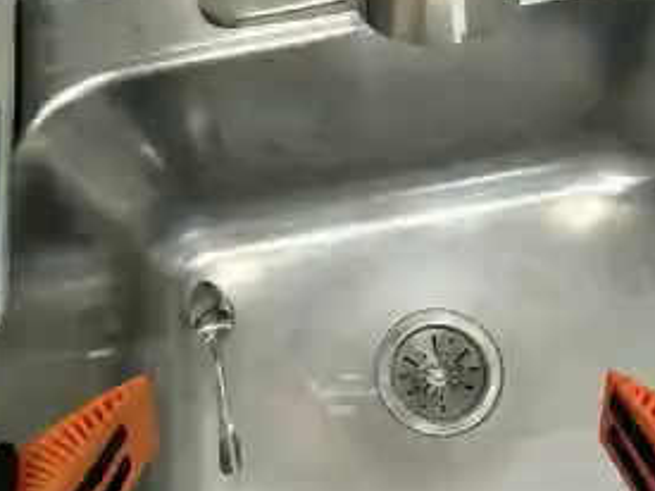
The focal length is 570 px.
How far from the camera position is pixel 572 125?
19.21 inches

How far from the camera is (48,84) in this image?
411 mm

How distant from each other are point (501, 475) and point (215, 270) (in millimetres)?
302

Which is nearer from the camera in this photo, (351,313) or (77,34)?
(77,34)

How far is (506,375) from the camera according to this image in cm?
46.0

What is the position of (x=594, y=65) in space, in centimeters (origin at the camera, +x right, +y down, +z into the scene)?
(21.3, -14.2, 44.0)

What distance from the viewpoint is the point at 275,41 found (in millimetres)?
407

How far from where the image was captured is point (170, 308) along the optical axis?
20.07 inches

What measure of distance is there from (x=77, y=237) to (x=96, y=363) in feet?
0.297

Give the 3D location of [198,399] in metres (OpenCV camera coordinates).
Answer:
(-0.107, 0.131, 0.485)

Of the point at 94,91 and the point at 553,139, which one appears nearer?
the point at 94,91

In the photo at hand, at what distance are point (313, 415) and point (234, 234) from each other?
17.9 cm

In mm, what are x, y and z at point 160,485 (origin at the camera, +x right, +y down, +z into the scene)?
(-126, 183, 438)

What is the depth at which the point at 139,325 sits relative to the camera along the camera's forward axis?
1.534ft

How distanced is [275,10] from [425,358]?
0.295 metres

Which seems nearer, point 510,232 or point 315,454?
point 315,454

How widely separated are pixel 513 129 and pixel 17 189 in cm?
38.0

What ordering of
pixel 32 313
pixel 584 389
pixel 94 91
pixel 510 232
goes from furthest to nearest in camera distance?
pixel 510 232
pixel 584 389
pixel 94 91
pixel 32 313

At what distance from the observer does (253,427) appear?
18.61 inches

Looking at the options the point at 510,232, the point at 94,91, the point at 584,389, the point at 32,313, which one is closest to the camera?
the point at 32,313

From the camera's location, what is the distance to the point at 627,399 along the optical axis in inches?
6.09

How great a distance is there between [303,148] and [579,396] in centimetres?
30.6

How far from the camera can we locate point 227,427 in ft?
1.558
